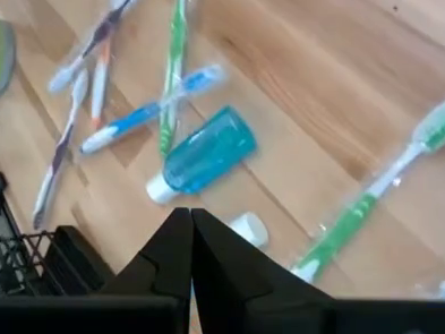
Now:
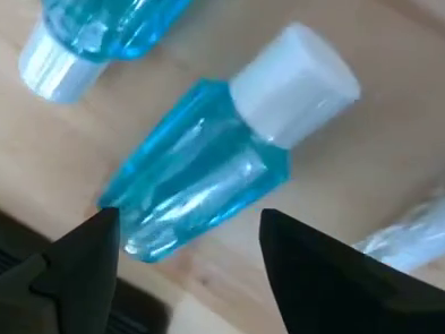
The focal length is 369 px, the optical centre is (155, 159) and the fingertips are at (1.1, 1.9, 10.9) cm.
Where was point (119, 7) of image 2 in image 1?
[187, 174]
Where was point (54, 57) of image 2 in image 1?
[161, 184]
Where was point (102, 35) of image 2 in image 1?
[180, 182]
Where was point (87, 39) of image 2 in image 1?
[175, 182]
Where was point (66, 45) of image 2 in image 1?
[167, 182]
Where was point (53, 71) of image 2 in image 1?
[158, 189]
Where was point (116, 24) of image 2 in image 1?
[184, 179]
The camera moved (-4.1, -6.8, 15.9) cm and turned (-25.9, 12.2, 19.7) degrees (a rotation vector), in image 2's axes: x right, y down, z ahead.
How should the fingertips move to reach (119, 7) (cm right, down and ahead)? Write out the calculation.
Same point in image 1: (187, 174)
Lens distortion: small
With the camera's turn undone = (187, 174) rotated by (25.9, -12.2, -19.7) degrees = (80, 2)
Disparity in x = 80 - 119 = -39 px
Pixels from centre = 80 - 155 = -75 px
Depth = (focal length * move right - pixels from centre * move ahead) / disparity = (369 * (-4.1) - (-75) * 15.9) / (-39) = (-1512.9 - (-1192.5)) / (-39) = -320.4 / (-39) = 8.2 cm
Right of the camera = (x - centre x) * depth / focal length = (119 - 155) * 8.2 / 369 = -0.8 cm
Down from the camera = (y - centre y) * depth / focal length = (7 - 159) * 8.2 / 369 = -3.4 cm
From the fingertips = (right, down, depth) - fingertips = (-0.8, -3.4, 8.2) - (1.1, 1.9, 10.9) = (-1.9, -5.3, -2.7) cm
Between the fingers? no
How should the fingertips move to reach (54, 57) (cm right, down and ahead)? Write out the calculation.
Same point in image 1: (161, 184)
Lens distortion: small
With the camera's turn undone = (161, 184) rotated by (25.9, -12.2, -19.7) degrees = (57, 22)
Disparity in y = 22 - 57 = -35 px
Pixels from centre = 22 - 159 = -137 px
Depth = (focal length * move down - pixels from centre * move ahead) / disparity = (369 * (-6.8) - (-137) * 15.9) / (-35) = (-2509.2 - (-2178.3)) / (-35) = -330.9 / (-35) = 9.5 cm
Right of the camera = (x - centre x) * depth / focal length = (54 - 155) * 9.5 / 369 = -2.6 cm
Down from the camera = (y - centre y) * depth / focal length = (57 - 159) * 9.5 / 369 = -2.6 cm
From the fingertips = (right, down, depth) - fingertips = (-2.6, -2.6, 9.5) - (1.1, 1.9, 10.9) = (-3.7, -4.5, -1.4) cm
Between the fingers? no
